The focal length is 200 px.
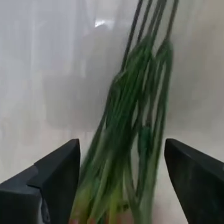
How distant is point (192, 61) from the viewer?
0.118 meters

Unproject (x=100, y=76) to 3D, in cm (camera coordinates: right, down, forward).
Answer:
(-0.7, -2.2, 12.3)

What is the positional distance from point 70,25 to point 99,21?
0.017 meters

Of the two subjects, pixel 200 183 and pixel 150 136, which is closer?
pixel 200 183

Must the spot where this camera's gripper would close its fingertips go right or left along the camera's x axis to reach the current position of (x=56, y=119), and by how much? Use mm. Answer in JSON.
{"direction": "left", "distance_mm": 43}

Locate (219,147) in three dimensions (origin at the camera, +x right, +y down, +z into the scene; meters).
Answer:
(0.070, 0.023, 0.133)

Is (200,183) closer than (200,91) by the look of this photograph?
Yes

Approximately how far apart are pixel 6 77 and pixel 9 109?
22mm

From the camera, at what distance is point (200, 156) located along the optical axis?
3.27 inches

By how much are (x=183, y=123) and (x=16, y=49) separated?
0.114m

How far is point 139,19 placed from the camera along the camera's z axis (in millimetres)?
114

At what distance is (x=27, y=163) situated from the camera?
144 mm

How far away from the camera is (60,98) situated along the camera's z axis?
0.128 metres

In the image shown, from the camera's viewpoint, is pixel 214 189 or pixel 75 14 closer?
pixel 214 189

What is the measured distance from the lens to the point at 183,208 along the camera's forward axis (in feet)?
0.290

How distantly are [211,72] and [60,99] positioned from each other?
9.3 centimetres

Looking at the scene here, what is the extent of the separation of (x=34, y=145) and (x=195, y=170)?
10.6cm

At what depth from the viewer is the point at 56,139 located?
13.7 centimetres

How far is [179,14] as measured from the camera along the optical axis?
4.39 inches

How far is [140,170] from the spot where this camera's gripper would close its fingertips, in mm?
35

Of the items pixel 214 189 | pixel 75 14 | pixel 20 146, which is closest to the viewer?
pixel 214 189

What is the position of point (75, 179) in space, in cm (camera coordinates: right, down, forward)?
(-1.7, 3.1, 9.3)

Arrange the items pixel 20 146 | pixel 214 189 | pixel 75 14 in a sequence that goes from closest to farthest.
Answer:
pixel 214 189, pixel 75 14, pixel 20 146

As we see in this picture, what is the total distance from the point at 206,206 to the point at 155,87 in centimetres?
7.1

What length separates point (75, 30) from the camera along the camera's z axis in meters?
0.117

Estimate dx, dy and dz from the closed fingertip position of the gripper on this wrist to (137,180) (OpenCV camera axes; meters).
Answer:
(0.012, 0.026, 0.028)

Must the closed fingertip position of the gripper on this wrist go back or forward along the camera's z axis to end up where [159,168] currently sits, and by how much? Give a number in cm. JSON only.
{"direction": "forward", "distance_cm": 3.1}
